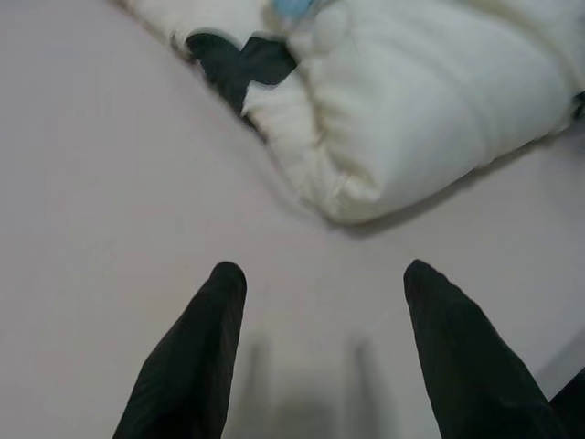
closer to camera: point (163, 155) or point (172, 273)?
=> Point (172, 273).
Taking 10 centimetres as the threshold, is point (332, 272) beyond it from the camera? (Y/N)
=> Y.
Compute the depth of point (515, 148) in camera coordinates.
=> 26.9 centimetres.
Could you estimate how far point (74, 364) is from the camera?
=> 23.6 centimetres.
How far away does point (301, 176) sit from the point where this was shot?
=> 27.6 centimetres.
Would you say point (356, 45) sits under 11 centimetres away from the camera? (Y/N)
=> N.
